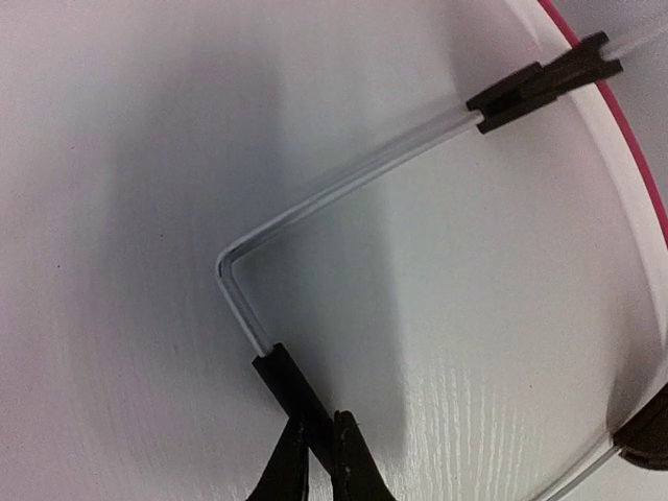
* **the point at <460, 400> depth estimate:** 4.1in
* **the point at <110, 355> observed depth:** 3.7in
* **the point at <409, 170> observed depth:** 4.2in
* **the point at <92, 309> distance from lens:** 3.7in
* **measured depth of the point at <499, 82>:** 4.2in
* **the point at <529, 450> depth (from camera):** 4.1in
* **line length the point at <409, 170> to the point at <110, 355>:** 4.4in
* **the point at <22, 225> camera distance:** 3.7in
